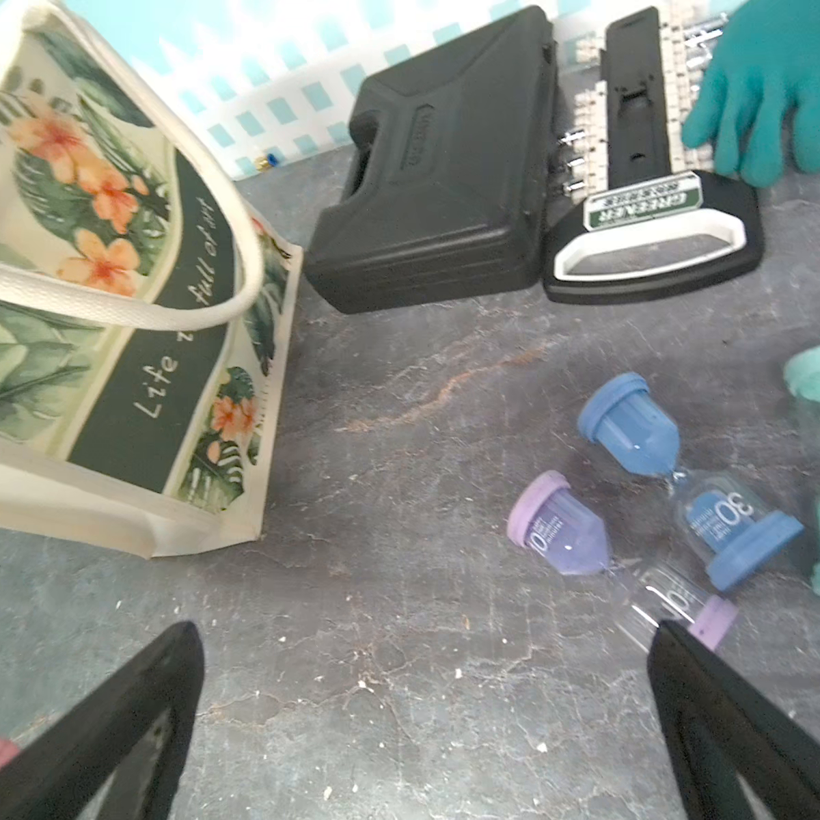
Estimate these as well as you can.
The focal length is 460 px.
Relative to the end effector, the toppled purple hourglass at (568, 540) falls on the right.
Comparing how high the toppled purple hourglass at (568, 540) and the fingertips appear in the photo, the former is higher.
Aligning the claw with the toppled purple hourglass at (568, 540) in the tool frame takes 0.069 meters right and 0.073 meters down.
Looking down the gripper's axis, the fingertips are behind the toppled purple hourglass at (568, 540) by 0.112 meters.
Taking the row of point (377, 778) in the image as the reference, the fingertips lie above it.
